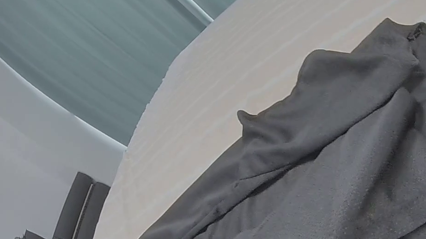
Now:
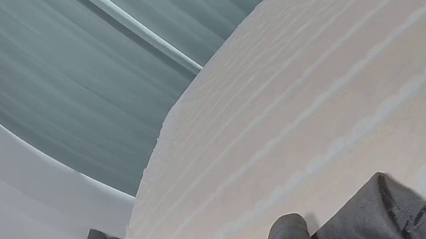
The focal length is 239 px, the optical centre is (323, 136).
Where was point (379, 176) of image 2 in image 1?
[387, 19]
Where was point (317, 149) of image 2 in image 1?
[341, 26]
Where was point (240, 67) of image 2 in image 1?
[264, 4]
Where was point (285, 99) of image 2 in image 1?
[313, 9]
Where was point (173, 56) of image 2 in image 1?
[188, 6]
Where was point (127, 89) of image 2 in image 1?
[137, 34]
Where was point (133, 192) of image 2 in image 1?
[126, 141]
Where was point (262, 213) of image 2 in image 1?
[290, 72]
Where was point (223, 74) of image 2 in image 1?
[245, 13]
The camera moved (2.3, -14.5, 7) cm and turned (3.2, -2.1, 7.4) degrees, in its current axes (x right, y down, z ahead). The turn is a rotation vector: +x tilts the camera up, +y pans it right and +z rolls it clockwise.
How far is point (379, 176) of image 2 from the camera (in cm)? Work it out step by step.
Same point in image 1: (387, 19)
Lens distortion: too large to triangulate
Estimated depth ≈ 16.4 cm
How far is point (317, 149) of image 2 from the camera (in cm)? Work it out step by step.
Same point in image 1: (341, 26)
Lens distortion: too large to triangulate
Estimated depth ≈ 23.8 cm
